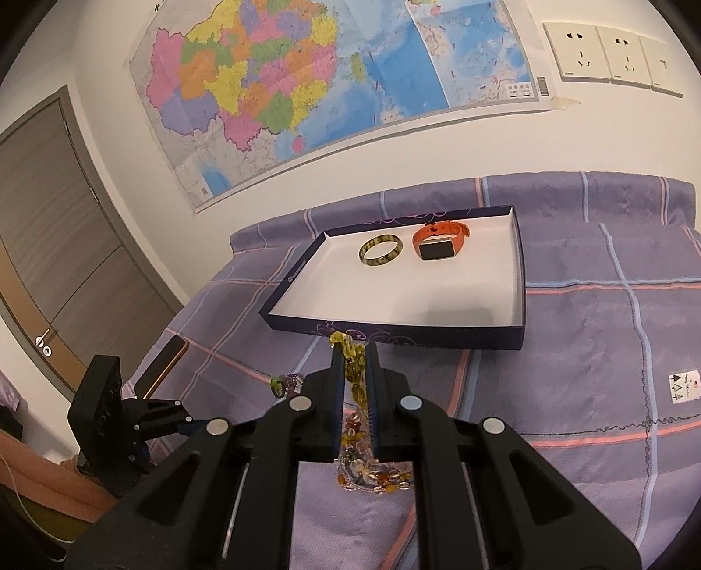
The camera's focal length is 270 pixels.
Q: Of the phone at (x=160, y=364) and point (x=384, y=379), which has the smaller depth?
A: point (x=384, y=379)
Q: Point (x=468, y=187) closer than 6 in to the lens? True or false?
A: False
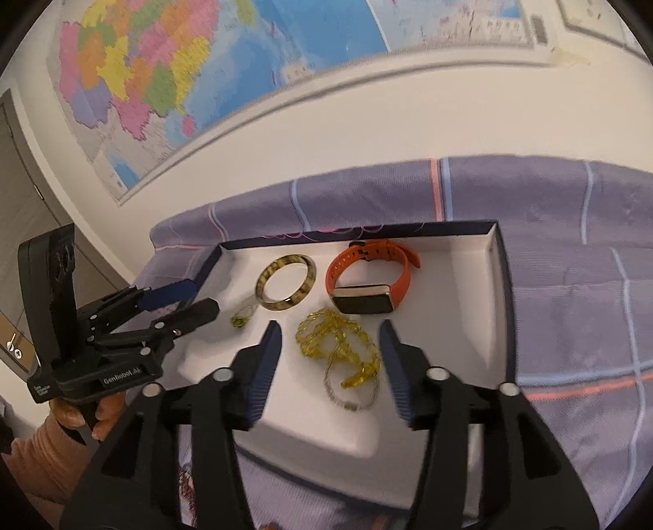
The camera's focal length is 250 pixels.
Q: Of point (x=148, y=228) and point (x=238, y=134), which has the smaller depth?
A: point (x=238, y=134)
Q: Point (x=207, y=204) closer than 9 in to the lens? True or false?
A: False
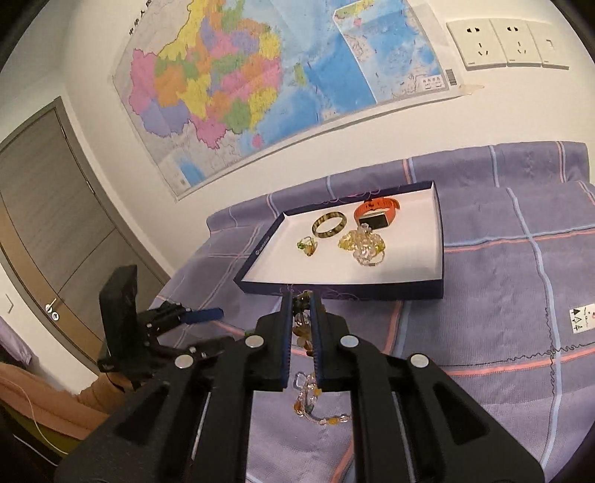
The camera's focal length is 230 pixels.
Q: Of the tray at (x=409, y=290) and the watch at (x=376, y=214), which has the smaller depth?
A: tray
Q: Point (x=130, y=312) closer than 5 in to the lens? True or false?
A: False
